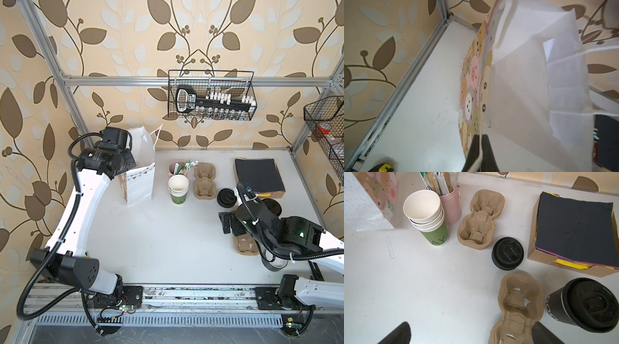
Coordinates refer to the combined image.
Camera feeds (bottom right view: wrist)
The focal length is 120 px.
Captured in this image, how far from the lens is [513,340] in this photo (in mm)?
306

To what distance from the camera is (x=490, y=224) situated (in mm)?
377

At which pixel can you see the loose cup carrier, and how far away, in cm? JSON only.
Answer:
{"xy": [517, 304], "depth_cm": 34.0}

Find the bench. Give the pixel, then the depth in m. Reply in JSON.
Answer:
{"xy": [424, 285], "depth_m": 0.347}

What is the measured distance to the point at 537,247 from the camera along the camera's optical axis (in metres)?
0.339

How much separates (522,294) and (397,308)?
0.345 metres

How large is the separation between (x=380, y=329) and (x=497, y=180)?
0.634 meters

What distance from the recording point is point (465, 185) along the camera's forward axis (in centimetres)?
51.7

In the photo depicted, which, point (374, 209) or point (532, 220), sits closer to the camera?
point (374, 209)

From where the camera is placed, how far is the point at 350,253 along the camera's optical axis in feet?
1.239

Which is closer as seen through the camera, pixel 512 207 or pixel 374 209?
pixel 374 209

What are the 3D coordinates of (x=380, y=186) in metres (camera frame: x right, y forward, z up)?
(-0.291, 0.329, 0.192)

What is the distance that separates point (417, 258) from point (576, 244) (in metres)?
0.463

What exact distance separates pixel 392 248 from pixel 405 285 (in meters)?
0.137

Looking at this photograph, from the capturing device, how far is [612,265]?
12.81 inches

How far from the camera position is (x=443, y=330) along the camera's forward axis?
0.305 m

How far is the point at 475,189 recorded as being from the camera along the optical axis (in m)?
0.506

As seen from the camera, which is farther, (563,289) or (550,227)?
(550,227)

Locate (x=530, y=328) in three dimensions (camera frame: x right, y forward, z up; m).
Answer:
(0.110, 0.289, -0.150)
